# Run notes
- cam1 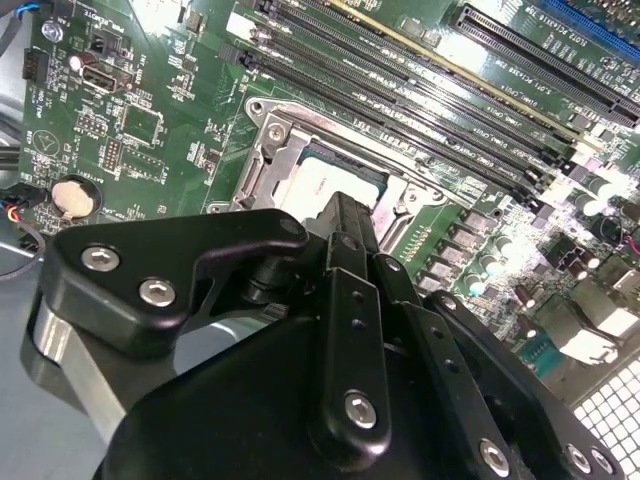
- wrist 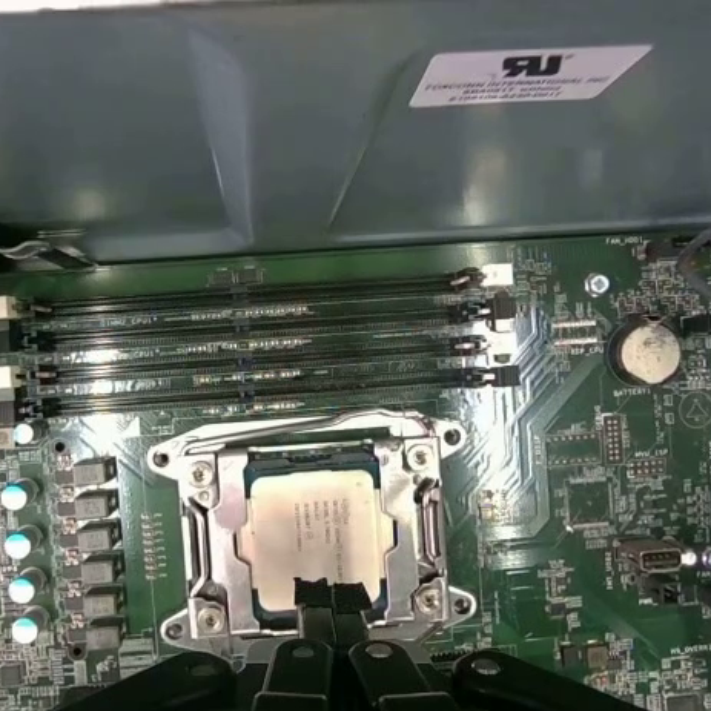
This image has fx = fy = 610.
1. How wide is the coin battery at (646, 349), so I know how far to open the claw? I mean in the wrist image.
2.3 centimetres
